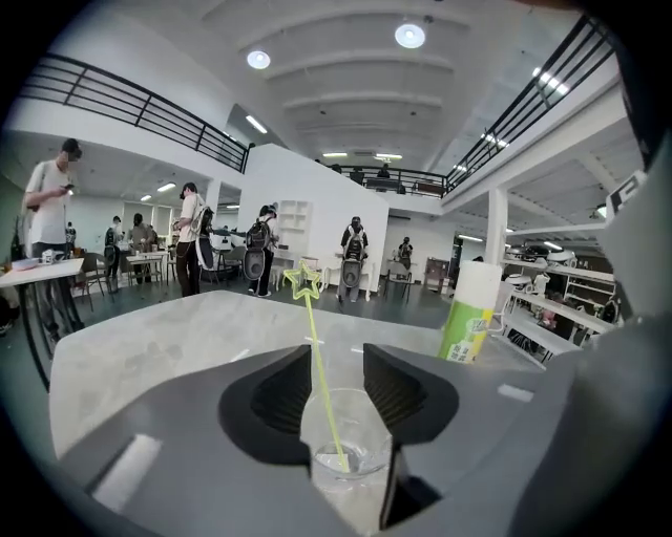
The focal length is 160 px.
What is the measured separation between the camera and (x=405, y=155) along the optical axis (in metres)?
5.90

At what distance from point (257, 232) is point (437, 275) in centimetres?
581.0

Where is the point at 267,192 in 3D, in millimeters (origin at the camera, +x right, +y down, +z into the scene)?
(-1697, -1885, 3540)

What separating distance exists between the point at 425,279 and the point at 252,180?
6.34 meters

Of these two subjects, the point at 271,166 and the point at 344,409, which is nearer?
the point at 344,409

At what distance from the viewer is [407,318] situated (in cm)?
235.1

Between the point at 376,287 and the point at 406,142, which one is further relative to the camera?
the point at 406,142

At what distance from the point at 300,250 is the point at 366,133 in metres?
5.59

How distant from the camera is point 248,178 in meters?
3.62

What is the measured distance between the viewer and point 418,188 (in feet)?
14.19

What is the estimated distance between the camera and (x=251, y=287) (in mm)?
2518

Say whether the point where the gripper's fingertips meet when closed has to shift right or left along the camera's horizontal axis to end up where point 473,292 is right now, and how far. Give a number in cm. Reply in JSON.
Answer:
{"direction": "right", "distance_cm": 15.5}

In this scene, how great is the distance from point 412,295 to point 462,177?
11.873 ft

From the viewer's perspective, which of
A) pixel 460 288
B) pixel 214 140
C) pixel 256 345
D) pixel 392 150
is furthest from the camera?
pixel 392 150

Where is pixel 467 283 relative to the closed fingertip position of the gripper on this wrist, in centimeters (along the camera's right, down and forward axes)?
(15.1, -3.5, 4.8)

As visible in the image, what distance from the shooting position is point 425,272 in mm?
5239

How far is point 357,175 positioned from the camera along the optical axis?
4.80 m

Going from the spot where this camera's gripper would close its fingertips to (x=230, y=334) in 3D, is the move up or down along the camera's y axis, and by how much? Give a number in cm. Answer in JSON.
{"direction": "down", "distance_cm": 11.2}

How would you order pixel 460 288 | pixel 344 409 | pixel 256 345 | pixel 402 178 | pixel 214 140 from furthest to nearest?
pixel 402 178 > pixel 214 140 > pixel 256 345 > pixel 344 409 > pixel 460 288

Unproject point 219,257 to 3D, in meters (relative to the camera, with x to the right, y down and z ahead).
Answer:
(-2.150, -0.200, 2.567)

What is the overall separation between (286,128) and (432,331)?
23.737 ft

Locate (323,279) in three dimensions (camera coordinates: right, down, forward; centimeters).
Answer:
(-25.0, 24.2, 335.1)

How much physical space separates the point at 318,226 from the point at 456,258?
5.32m

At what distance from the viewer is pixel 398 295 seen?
3.61 m

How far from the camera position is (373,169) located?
469.1 centimetres

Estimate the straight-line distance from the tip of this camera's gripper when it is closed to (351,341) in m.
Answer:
0.32
